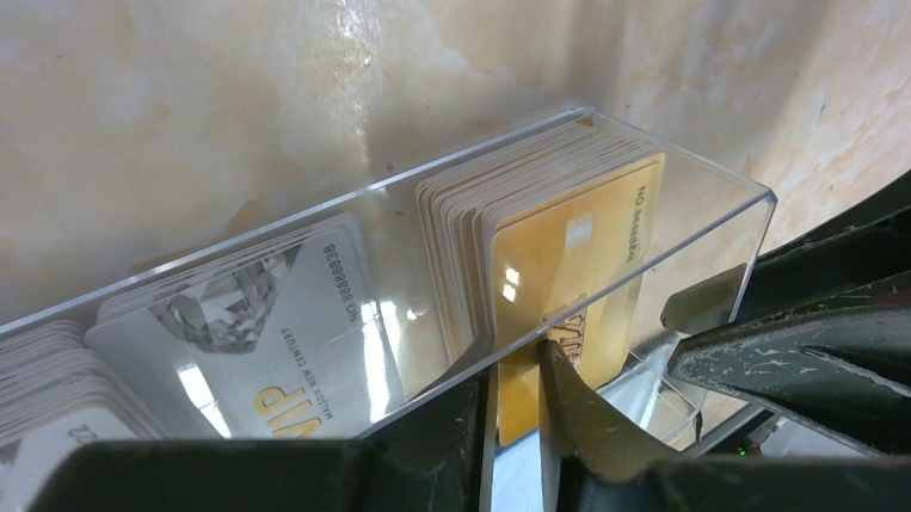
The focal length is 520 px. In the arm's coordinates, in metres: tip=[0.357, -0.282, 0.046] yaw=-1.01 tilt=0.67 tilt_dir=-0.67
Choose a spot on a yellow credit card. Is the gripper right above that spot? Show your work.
Yellow credit card: pixel (567, 245)
Spot straight below the gripper: (514, 353)
Error right in the picture ≈ 0.011 m
Error up in the picture ≈ 0.037 m
Picture right, in the arm's axes = (cos(yaw), sin(yaw)) = (cos(-1.01), sin(-1.01)) = (0.532, -0.847)
Picture up, in the arm's axes = (-sin(yaw), cos(yaw)) = (0.847, 0.532)
Move = error right · picture right + error up · picture up = 0.011 · (0.532, -0.847) + 0.037 · (0.847, 0.532) = (0.037, 0.010) m
Goal = tip + move = (0.357, -0.282) + (0.037, 0.010) = (0.394, -0.272) m
Length of the move = √(0.037² + 0.010²) = 0.038 m
Lined up (within 0.02 m)? 0.038 ≥ 0.02, so no
